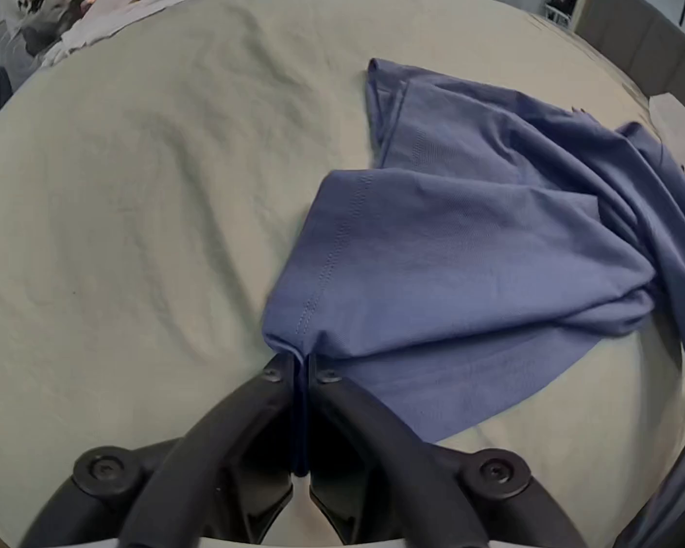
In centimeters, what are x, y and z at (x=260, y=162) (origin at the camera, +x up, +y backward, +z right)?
(6.7, -15.2, -4.9)

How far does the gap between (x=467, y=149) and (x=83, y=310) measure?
25.5 cm

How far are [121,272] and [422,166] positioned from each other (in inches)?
7.31

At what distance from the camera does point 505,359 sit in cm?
11.9

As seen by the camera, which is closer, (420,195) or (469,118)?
(420,195)

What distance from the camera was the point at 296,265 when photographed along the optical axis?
12.2 cm

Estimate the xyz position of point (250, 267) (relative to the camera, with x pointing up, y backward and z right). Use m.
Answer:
(0.002, -0.127, -0.044)

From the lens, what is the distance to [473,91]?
7.29 inches

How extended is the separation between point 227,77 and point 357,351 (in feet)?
0.82

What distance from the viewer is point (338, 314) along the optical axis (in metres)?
0.11

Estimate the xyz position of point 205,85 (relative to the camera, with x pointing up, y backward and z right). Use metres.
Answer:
(0.167, -0.184, -0.119)

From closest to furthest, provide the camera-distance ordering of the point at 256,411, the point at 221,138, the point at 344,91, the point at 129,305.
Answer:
1. the point at 256,411
2. the point at 129,305
3. the point at 221,138
4. the point at 344,91

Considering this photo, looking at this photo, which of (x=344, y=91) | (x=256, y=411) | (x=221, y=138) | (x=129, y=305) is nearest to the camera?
(x=256, y=411)

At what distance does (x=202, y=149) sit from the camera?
15.4cm

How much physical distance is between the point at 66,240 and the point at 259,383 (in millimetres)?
174

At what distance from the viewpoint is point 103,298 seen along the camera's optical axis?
114 mm

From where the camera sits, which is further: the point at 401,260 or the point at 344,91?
the point at 344,91

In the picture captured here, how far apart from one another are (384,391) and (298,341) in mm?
43

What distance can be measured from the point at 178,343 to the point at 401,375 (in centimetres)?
10.1

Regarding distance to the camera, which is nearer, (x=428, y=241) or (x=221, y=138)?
(x=428, y=241)

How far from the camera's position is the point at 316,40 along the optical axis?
0.23 metres

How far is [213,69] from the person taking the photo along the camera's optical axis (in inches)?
7.72

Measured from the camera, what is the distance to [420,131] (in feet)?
0.52
